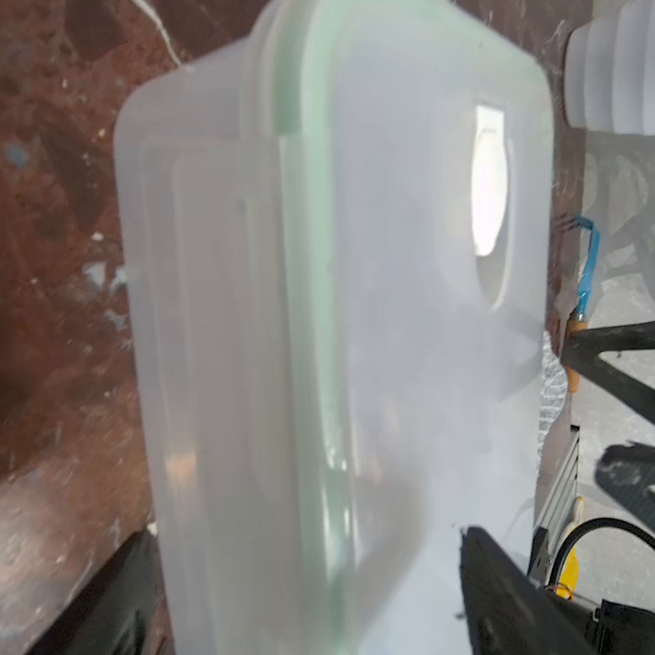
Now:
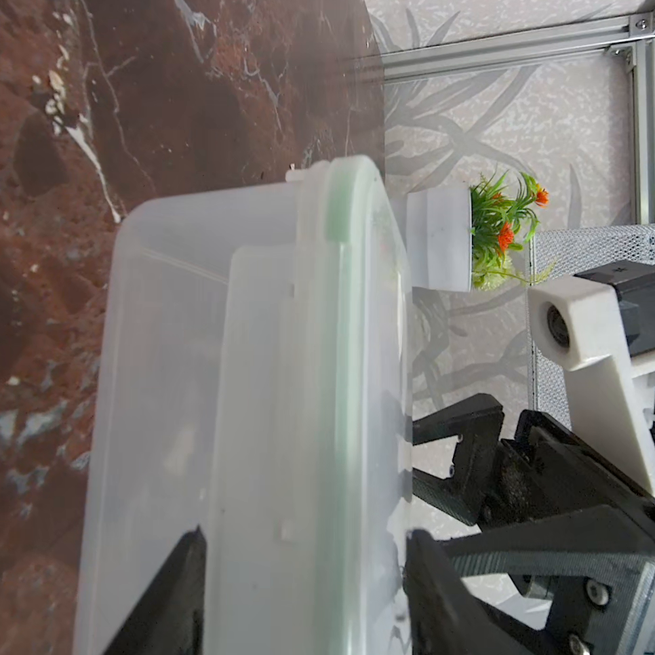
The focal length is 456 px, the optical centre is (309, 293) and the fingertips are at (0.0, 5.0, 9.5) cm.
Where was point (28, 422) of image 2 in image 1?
[118, 272]
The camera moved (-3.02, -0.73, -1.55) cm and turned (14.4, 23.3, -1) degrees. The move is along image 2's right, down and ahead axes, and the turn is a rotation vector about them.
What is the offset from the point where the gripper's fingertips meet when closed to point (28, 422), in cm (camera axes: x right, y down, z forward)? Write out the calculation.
Same point in image 1: (118, 272)
Lens distortion: small
Without the rotation = (118, 272) rotated by (-14.4, -23.3, 1) degrees = (-174, 396)
Parallax in x = -174 - 28 = -202 px
Pixels from centre = -174 - 309 = -483 px
Depth = (focal length * move right - pixels from centre * move ahead) / parallax = (456 * (-3.02) - (-483) * (-1.55)) / (-202) = (-1377.12 - 748.65) / (-202) = -2125.77 / (-202) = 10.5 cm
Right of the camera ~ -6.5 cm
Down from the camera ~ 2.8 cm
From the fingertips = (right, down, depth) - fingertips = (-6.5, 2.8, 10.5) - (0.0, 5.0, 9.5) = (-6.5, -2.2, 1.0) cm
Between the fingers? no
